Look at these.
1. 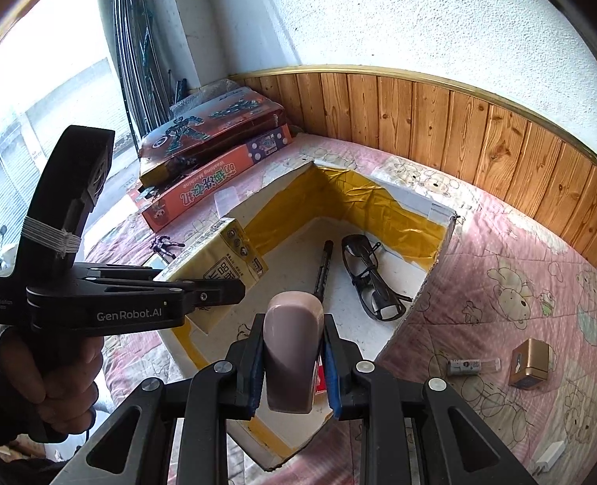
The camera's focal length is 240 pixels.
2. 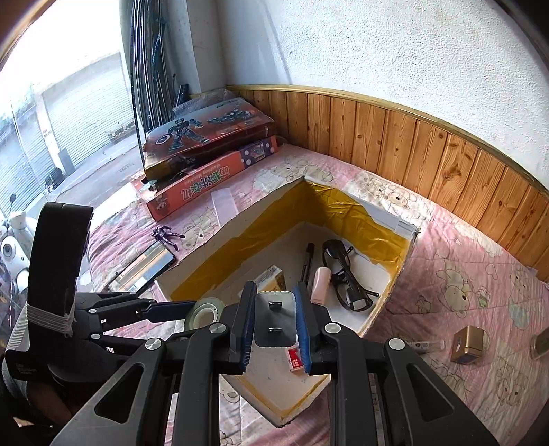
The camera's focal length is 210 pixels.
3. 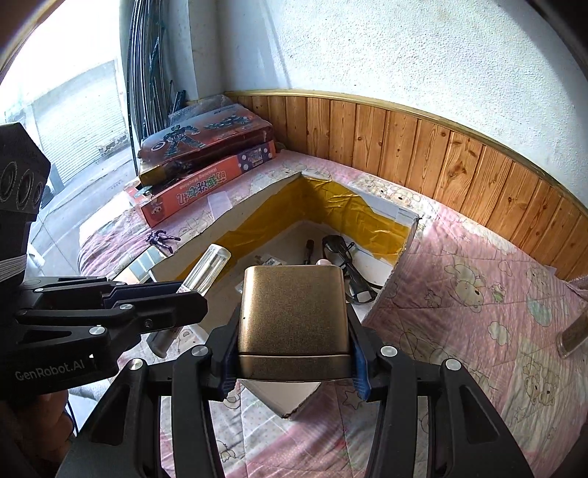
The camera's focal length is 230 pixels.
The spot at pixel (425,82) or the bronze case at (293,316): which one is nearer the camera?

The bronze case at (293,316).

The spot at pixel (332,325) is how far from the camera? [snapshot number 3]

8.6 centimetres.

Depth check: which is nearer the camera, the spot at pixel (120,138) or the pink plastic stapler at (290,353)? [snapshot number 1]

The pink plastic stapler at (290,353).

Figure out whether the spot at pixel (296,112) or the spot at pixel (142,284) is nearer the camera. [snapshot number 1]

The spot at pixel (142,284).

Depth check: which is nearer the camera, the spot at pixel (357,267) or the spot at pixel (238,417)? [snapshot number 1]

The spot at pixel (238,417).

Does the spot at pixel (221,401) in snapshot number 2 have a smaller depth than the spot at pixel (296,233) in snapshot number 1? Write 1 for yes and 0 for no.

1

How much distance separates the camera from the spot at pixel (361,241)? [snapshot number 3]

39.3 centimetres.

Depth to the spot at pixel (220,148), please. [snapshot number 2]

61.7 centimetres.

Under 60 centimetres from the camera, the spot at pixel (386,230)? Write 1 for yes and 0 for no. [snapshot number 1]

1

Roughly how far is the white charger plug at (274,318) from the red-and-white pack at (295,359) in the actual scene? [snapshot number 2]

20.4 centimetres.

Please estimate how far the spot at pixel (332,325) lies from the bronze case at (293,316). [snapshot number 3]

1.6 centimetres.

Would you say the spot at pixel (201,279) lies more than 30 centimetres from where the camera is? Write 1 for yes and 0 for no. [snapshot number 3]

0

